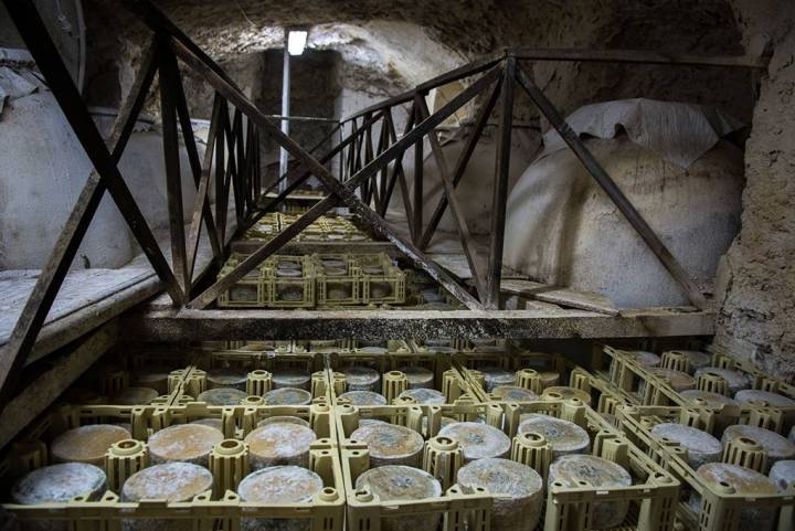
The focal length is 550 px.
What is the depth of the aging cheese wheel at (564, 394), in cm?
278.5
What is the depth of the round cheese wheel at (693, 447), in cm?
230.2
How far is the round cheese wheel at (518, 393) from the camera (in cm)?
271.1
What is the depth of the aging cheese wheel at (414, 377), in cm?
288.9
